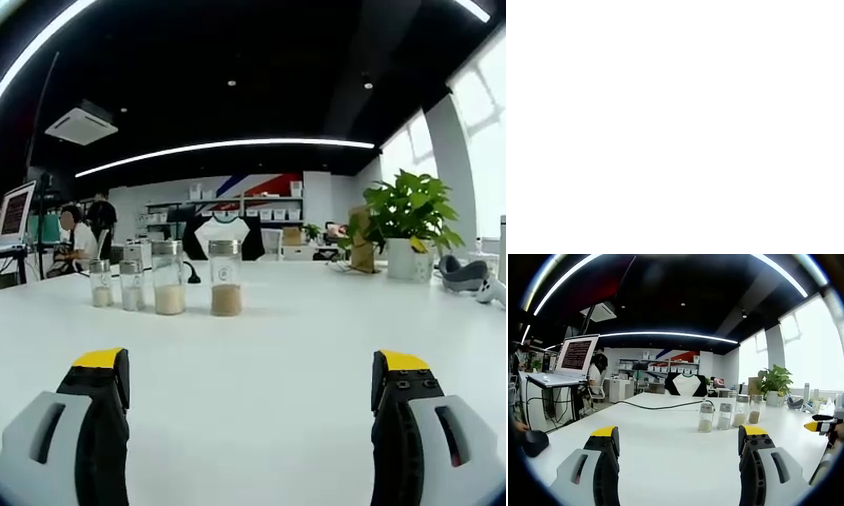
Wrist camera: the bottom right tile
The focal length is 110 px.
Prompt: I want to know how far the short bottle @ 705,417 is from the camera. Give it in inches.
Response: About 12.6 in

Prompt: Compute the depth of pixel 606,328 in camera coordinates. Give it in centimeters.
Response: About 334.6 cm

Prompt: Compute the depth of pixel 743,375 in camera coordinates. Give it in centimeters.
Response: About 348.8 cm

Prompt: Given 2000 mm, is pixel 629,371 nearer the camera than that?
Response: Nope

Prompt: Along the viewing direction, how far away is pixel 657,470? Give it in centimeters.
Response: About 14.3 cm

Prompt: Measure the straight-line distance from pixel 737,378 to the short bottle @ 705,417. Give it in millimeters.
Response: About 4143 mm

